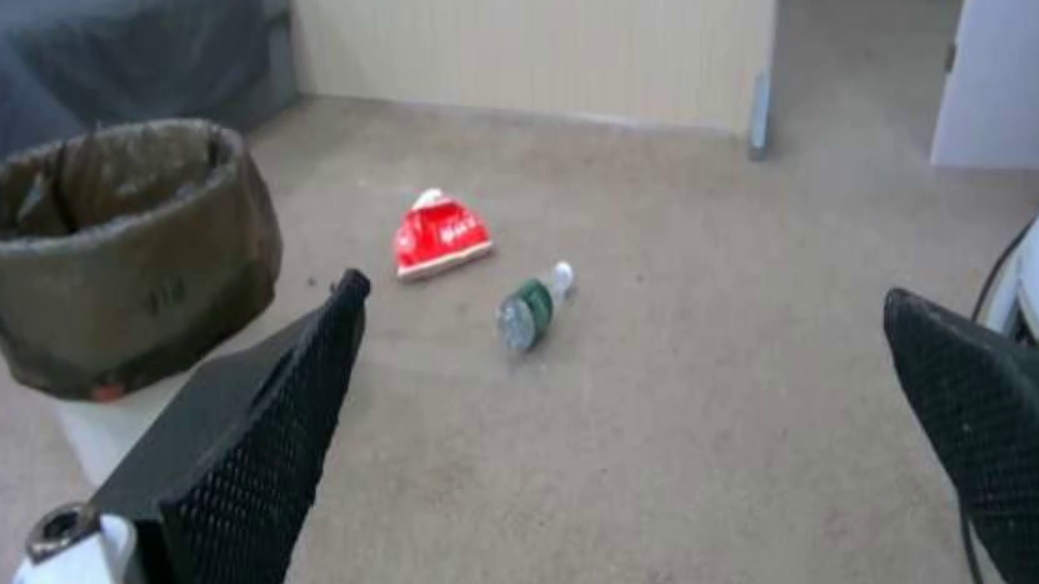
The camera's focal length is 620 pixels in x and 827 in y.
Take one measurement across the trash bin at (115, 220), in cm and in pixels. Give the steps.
Actual size ≈ 26.3 cm
Edges: (91, 133), (160, 378)
Size in the image = sqrt((160 - 91)^2 + (378 - 133)^2) = 255 px
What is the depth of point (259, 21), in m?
1.423
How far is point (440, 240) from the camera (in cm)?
101.2
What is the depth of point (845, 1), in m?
2.646
